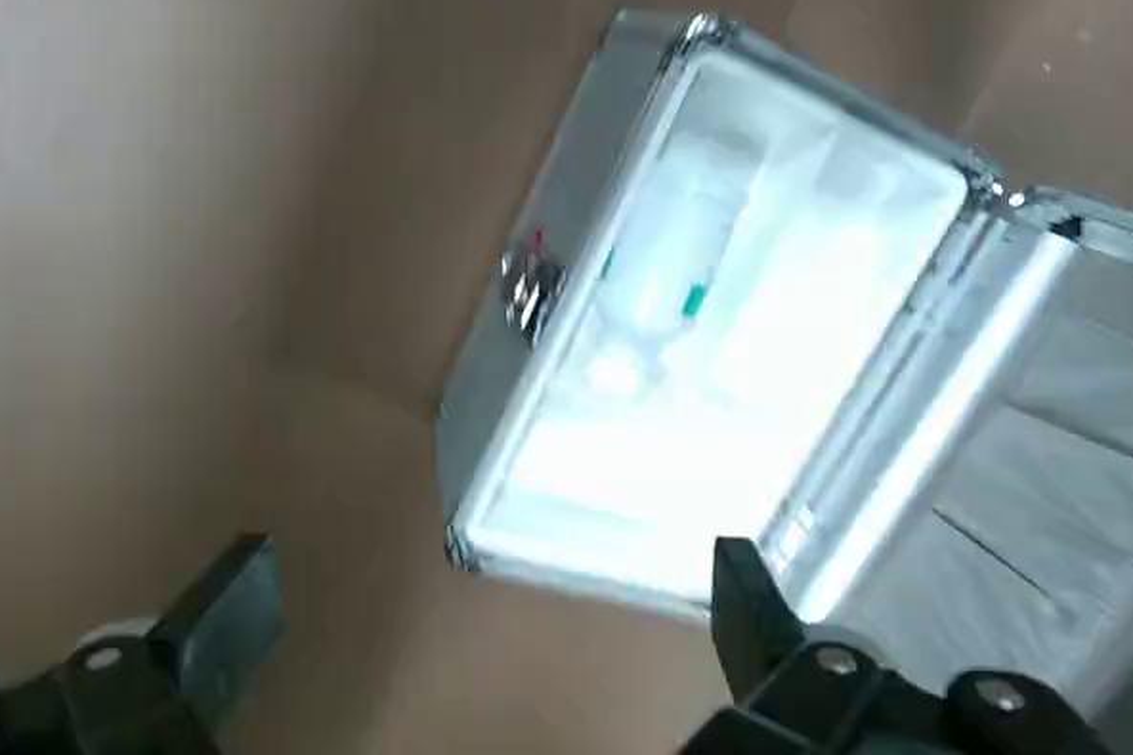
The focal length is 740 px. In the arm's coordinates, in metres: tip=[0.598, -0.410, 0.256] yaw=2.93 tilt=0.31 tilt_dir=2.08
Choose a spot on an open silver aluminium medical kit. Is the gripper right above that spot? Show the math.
Open silver aluminium medical kit: at (726, 356)
Where the gripper would land: (429, 235)
Offset right in the image ≈ 0.118 m
Offset up in the image ≈ -0.030 m
Image right, in the arm's axes = (cos(yaw), sin(yaw)) = (cos(2.93), sin(2.93)) = (-0.978, 0.210)
Image up, in the arm's axes = (-sin(yaw), cos(yaw)) = (-0.210, -0.978)
Move = offset right × image right + offset up × image up = 0.118 × (-0.978, 0.210) + (-0.030) × (-0.210, -0.978) = (-0.109, 0.054) m
Target = tip + move = (0.598, -0.410) + (-0.109, 0.054) = (0.489, -0.356) m
Distance to move = √((-0.109)² + 0.054²) = 0.122 m
Lined up (within 0.02 m)? 0.122 ≥ 0.02, so no
